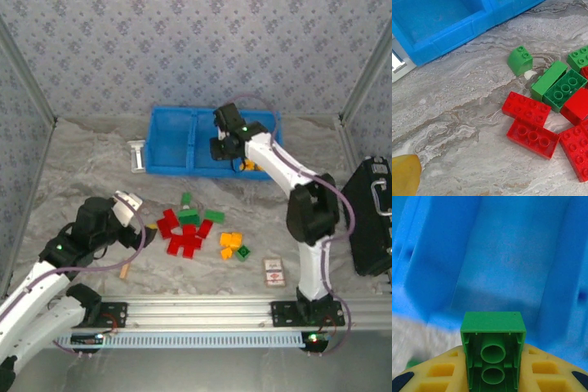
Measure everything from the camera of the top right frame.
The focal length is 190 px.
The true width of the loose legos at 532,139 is three centimetres.
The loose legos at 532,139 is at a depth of twenty-five centimetres.
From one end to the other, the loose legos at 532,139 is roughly six centimetres.
